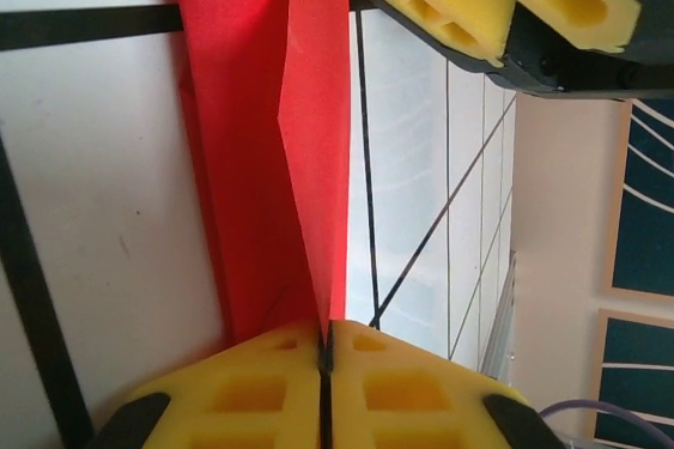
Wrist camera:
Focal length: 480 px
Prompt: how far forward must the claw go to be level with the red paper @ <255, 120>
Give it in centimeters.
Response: 1.1 cm.

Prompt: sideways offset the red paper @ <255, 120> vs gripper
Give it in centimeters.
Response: 1.3 cm to the left.

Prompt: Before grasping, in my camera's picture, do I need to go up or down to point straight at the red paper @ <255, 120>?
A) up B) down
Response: A)

